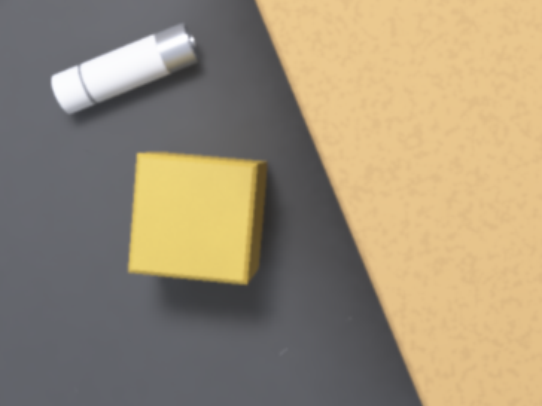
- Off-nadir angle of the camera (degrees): 6
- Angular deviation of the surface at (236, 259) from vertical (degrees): 90
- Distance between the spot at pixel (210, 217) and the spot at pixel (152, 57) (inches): 2.5
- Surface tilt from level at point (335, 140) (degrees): 0
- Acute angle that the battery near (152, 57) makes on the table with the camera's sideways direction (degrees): 21
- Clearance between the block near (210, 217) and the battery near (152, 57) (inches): 0.9
